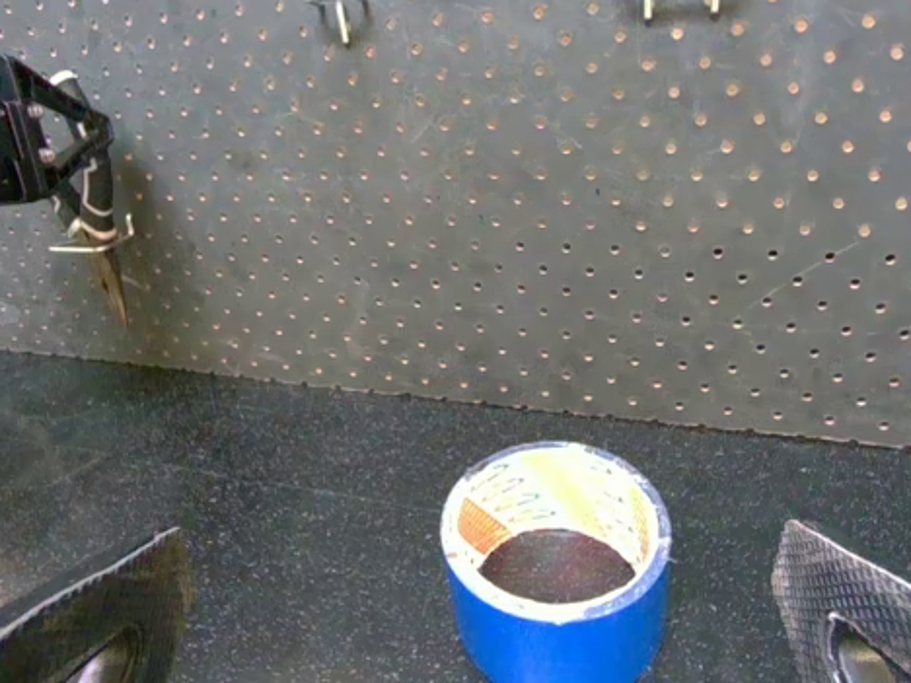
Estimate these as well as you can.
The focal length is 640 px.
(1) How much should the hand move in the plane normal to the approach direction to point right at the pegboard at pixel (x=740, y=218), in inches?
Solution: 4.8 inches to the right, then 0.9 inches down
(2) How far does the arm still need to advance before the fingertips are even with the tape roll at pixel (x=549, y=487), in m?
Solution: 0.153 metres
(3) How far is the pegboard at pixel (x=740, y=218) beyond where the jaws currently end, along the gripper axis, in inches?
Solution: 9.2 inches
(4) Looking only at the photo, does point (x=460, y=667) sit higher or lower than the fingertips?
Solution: lower
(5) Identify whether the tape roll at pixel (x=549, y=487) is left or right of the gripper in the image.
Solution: right
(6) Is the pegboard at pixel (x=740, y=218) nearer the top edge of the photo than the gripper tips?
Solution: yes
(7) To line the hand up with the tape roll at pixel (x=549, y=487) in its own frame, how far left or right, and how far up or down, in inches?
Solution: 1.1 inches to the right, then 4.9 inches down
